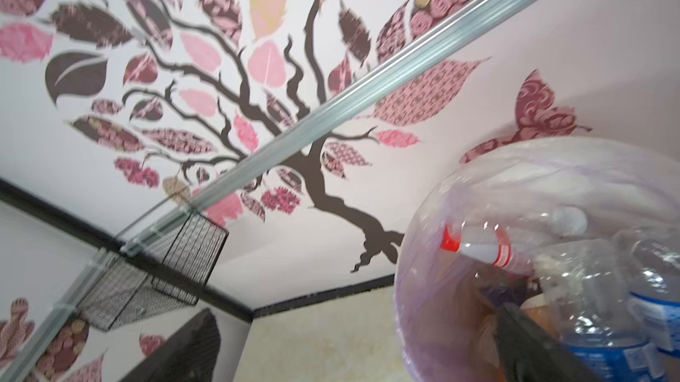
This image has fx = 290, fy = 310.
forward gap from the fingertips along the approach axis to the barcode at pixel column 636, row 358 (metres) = 0.063
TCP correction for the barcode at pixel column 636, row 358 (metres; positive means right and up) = (0.210, -0.132)
